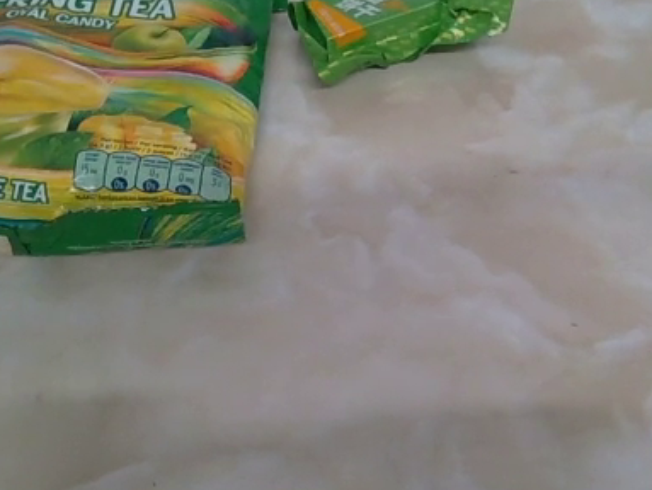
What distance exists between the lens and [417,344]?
0.554 feet

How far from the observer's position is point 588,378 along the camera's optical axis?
15.9 cm

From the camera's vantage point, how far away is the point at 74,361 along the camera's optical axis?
17.3 centimetres

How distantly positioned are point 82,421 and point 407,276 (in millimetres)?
91

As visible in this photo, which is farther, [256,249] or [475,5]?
[475,5]

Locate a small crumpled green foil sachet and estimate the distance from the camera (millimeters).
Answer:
(406, 11), 232 millimeters

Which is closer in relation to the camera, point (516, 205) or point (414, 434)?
point (414, 434)

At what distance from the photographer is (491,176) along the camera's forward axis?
20.5cm

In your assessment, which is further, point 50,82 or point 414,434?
point 50,82

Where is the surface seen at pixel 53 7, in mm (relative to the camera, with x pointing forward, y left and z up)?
(233, 92, 80)

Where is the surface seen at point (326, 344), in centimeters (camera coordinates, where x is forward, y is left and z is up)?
(17.1, 0.0, -2.6)

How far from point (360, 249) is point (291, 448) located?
0.061m

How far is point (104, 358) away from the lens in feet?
0.565

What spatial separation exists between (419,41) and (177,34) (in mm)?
82

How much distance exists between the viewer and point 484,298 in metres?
0.176

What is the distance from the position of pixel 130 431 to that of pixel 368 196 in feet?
0.312

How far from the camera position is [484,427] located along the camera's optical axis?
0.153 m

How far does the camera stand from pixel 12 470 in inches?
6.07
